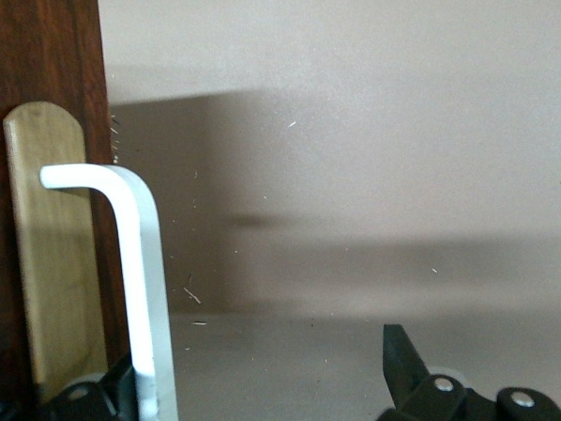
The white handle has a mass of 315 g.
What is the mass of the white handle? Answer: 315 g
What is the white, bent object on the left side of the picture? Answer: It is a white handle mounted on a light wooden plate.
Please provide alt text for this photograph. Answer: A white handle on a light wooden plate is fixed to dark wood beside a pale, shadowed surface, with black gripper parts at the bottom edge.
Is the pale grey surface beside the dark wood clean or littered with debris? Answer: Littered with small debris
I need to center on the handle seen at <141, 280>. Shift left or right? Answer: left
